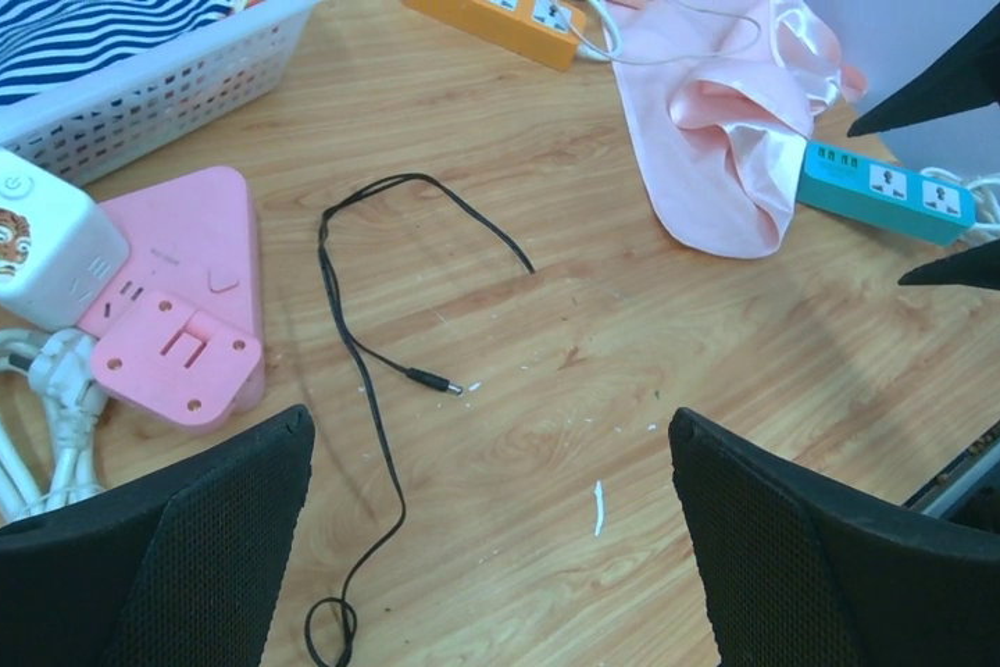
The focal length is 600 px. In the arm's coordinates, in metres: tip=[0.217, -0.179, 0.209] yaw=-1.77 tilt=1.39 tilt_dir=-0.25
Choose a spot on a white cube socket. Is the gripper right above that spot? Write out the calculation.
White cube socket: at (9, 236)
Where the gripper would land: (385, 542)
Gap right in the picture ~ -0.175 m
Gap up in the picture ~ 0.094 m
Picture right, in the arm's axes = (cos(yaw), sin(yaw)) = (cos(-1.77), sin(-1.77)) = (-0.198, -0.980)
Picture up, in the arm's axes = (-sin(yaw), cos(yaw)) = (0.980, -0.198)
Move = gap right * picture right + gap up * picture up = -0.175 * (-0.198, -0.980) + 0.094 * (0.980, -0.198) = (0.127, 0.153) m
New position = tip + move = (0.217, -0.179) + (0.127, 0.153) = (0.344, -0.026) m
Distance to move = sqrt(0.127**2 + 0.153**2) = 0.199 m
Lined up (within 0.02 m)? 0.199 >= 0.02, so no
